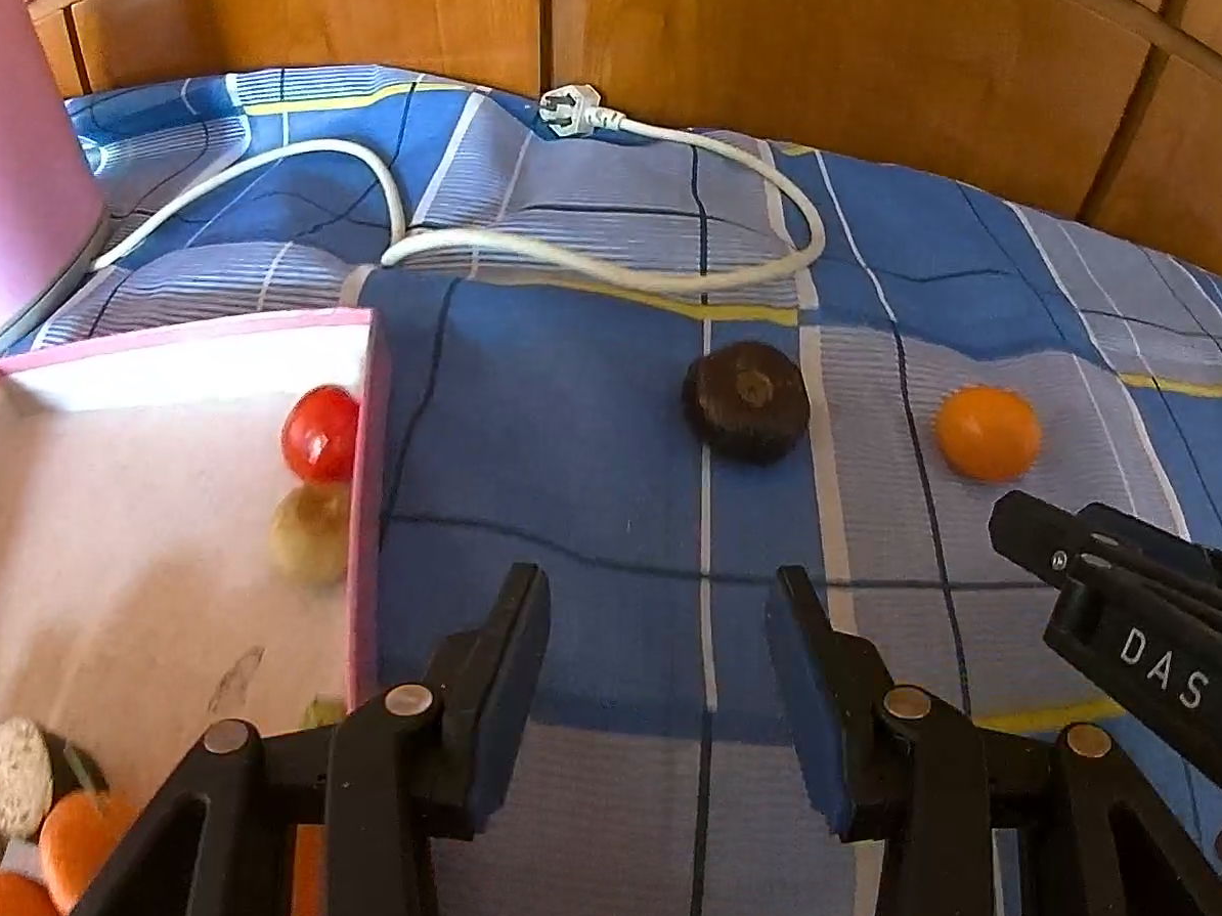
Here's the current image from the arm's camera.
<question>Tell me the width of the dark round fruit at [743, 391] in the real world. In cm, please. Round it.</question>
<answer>Width-wise, the dark round fruit at [743, 391] comes in at 4 cm.</answer>
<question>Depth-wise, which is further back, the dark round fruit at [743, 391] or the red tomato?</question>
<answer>Measured from the camera, the farther of the dark round fruit at [743, 391] and the red tomato is the dark round fruit.</answer>
